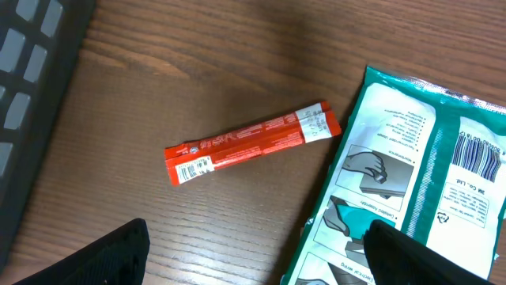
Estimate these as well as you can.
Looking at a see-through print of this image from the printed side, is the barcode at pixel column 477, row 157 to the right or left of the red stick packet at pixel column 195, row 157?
right
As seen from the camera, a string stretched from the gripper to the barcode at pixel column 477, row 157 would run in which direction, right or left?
right
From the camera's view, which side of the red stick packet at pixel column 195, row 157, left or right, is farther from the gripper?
left
